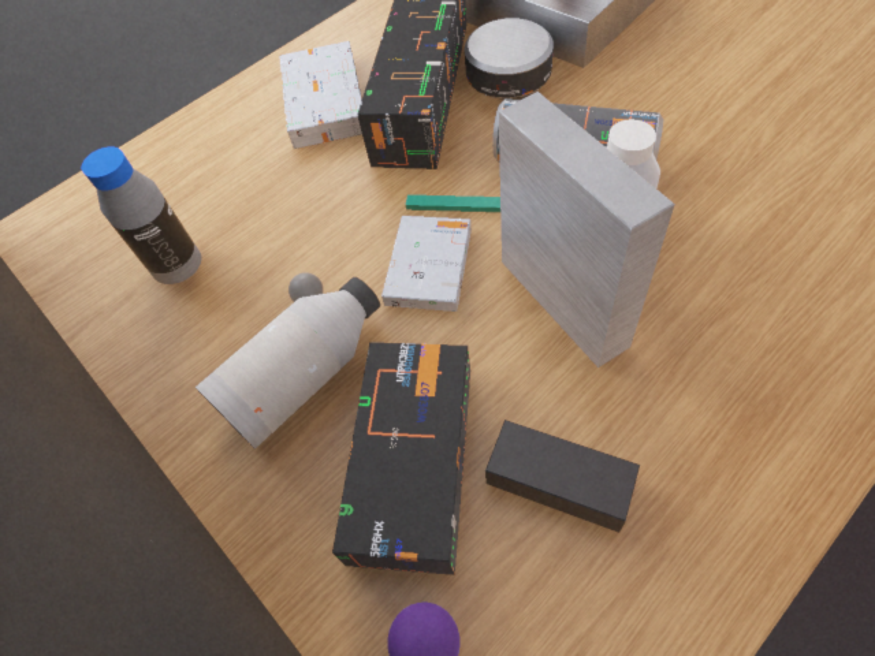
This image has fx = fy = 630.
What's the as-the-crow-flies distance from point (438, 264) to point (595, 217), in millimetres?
170
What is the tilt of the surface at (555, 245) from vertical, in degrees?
0
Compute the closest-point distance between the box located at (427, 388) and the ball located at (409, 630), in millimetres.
20
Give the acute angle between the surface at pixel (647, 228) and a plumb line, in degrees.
1
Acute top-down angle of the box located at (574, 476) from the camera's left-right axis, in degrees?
23
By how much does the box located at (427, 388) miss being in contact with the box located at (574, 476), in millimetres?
16
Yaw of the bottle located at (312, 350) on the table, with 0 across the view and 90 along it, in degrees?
47
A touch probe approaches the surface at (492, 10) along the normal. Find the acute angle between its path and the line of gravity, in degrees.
90
